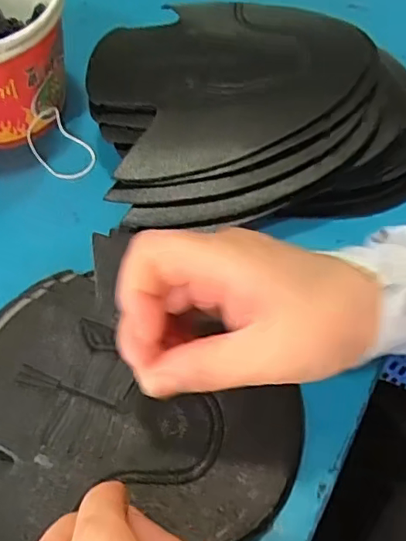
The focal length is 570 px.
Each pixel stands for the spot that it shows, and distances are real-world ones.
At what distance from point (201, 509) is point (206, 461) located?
2.4 centimetres

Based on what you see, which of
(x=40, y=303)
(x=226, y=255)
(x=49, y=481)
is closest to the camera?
(x=226, y=255)

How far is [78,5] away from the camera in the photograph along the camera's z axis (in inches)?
19.69

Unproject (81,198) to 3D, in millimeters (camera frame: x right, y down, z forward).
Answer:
(-84, -49, 396)

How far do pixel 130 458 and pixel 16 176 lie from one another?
223 millimetres

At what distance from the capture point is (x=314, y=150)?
362mm

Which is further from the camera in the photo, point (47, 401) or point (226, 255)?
point (47, 401)

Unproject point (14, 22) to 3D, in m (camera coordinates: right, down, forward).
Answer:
(-0.137, -0.179, 0.423)

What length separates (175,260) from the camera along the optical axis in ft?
0.762

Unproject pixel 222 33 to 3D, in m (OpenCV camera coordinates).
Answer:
(0.013, -0.168, 0.423)

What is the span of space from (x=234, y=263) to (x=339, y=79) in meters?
0.203

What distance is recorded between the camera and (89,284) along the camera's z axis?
341 mm

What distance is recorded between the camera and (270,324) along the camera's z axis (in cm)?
23.6

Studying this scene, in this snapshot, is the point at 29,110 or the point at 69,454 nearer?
the point at 69,454

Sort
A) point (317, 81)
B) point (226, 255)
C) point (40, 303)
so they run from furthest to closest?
point (317, 81), point (40, 303), point (226, 255)

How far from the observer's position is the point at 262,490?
0.271 metres

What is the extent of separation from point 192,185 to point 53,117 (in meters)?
0.133

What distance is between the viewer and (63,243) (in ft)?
1.253

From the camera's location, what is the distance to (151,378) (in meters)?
0.249

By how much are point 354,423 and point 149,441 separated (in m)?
0.113

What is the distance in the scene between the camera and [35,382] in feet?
0.966

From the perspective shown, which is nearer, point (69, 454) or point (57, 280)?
point (69, 454)

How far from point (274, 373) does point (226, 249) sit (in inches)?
2.23
